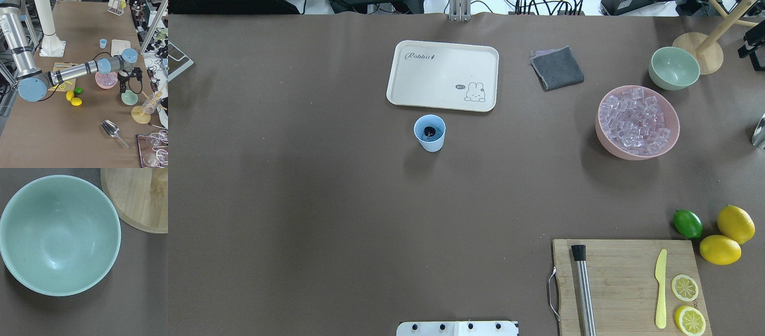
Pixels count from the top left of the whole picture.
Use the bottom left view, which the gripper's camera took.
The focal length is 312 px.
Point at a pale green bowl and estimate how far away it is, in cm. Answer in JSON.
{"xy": [60, 235], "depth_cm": 39.1}
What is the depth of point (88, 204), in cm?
36.3
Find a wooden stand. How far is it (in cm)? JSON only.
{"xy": [162, 175], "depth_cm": 36.8}
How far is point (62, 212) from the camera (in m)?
0.39
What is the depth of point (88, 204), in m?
0.36
